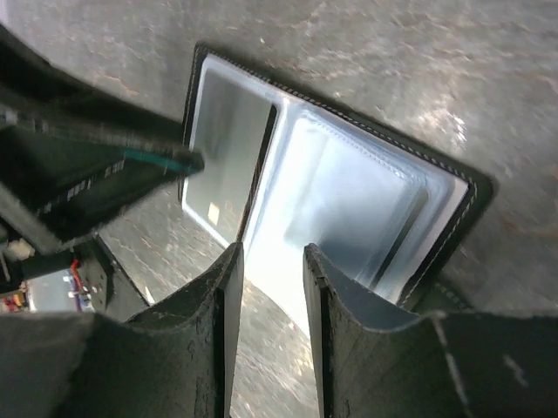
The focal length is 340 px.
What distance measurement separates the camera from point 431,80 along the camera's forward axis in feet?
0.38

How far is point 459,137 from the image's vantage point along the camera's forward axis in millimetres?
113

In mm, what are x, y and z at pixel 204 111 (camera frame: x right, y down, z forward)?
(-41, -55, 189)

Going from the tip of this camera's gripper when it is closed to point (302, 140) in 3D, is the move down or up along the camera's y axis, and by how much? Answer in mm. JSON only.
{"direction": "up", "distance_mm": 48}

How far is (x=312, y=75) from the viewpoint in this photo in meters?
0.15

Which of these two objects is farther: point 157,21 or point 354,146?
point 157,21

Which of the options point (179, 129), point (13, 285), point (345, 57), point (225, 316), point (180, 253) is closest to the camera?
point (225, 316)

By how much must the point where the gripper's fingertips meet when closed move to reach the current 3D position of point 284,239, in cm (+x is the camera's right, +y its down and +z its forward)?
(0.6, -0.3, 1.9)

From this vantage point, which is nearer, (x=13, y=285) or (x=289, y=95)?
(x=289, y=95)

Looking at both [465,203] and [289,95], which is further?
[289,95]

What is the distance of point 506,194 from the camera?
107 mm

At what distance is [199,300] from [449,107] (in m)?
0.10

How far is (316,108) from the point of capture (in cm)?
14.2

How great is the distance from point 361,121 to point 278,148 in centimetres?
4.1

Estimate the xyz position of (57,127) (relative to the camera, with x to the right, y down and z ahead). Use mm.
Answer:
(-92, -35, 142)

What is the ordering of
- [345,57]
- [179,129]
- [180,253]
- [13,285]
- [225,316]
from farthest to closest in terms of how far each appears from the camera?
[13,285]
[180,253]
[179,129]
[345,57]
[225,316]

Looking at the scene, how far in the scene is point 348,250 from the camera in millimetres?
145

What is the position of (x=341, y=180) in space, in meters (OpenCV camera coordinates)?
(0.026, -0.012, 0.140)

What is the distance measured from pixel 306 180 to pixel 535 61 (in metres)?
0.09

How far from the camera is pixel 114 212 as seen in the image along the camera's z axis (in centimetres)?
17.3

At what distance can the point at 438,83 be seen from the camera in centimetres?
11.4

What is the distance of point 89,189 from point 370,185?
13.2 cm

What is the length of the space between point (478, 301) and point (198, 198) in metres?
0.16

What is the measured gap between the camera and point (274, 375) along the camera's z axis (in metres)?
0.21

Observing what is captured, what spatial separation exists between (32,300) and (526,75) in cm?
92.8

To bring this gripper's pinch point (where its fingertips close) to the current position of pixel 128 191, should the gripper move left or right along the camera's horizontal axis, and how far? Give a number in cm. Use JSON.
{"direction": "left", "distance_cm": 7.5}

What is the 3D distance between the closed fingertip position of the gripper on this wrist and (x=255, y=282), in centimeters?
5.0
